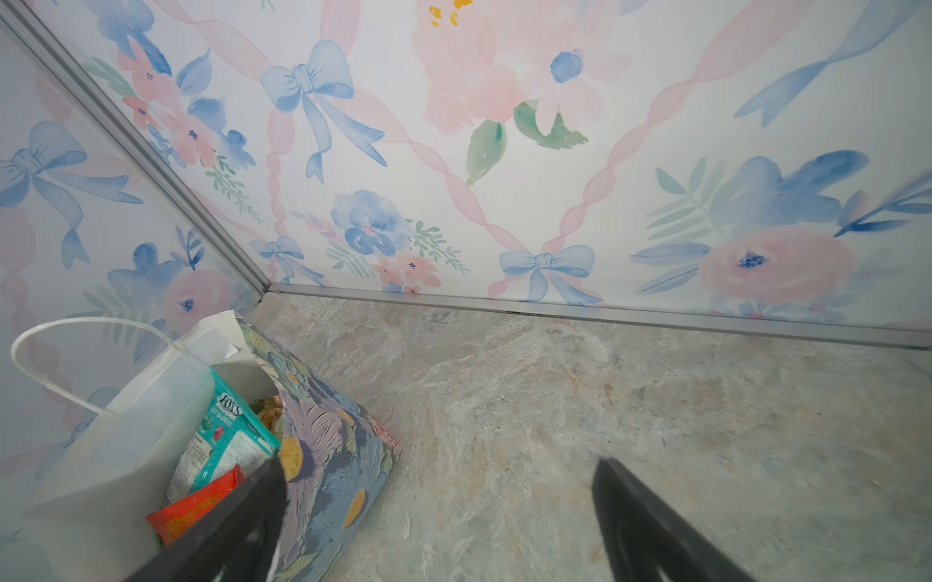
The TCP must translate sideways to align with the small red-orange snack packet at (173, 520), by 8.5 inches left.
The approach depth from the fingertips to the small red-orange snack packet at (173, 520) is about 3.9 inches.
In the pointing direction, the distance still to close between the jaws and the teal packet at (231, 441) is 5.9 inches.
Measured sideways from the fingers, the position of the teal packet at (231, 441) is 7.5 inches left.
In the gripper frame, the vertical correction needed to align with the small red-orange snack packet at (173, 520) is 7.4 inches down.
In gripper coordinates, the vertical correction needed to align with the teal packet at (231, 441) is 6.4 inches down.
